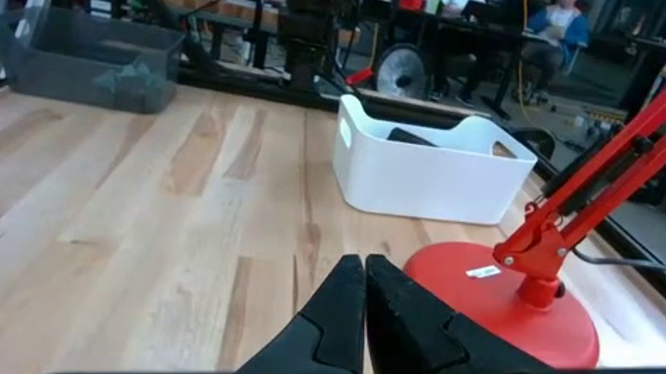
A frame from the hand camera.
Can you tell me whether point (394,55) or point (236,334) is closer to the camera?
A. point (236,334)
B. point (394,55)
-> A. point (236,334)
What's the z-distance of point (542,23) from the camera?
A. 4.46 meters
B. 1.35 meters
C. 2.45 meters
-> A. 4.46 meters
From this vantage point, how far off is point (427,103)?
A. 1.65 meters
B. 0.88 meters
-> B. 0.88 meters
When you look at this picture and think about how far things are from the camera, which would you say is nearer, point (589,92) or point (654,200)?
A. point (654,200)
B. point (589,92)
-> A. point (654,200)
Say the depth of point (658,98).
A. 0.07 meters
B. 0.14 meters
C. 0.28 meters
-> C. 0.28 meters
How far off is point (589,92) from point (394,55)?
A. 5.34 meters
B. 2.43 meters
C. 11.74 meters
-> B. 2.43 meters
